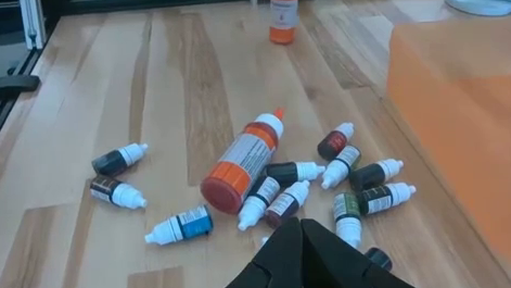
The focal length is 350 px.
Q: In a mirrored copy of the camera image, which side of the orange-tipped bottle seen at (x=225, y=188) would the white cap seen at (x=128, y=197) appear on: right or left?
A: right
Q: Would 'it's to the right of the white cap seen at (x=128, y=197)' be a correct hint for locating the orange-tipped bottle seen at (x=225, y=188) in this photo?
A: yes
